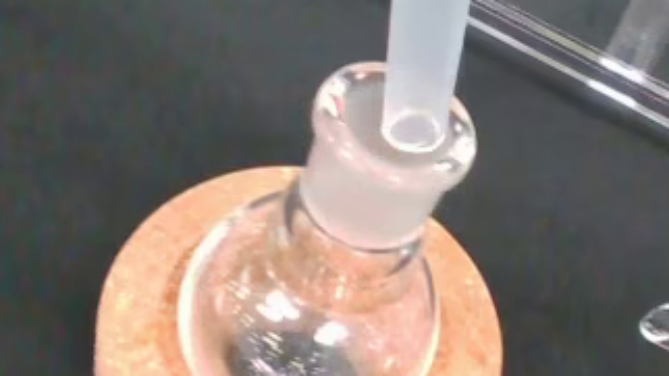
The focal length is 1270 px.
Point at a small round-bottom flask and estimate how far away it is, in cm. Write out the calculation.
Position in the image: (306, 296)
Edges: (237, 211), (437, 308)
Apparent size = √((437 − 237)² + (308 − 211)²) = 222 px
Real size ≈ 4.2 cm
Depth = focal length × real size ÷ apparent size = 1270 × 4.2 ÷ 222 = 24.0 cm
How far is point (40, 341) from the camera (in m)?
0.259
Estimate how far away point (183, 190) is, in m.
0.290
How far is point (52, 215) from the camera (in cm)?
27.7
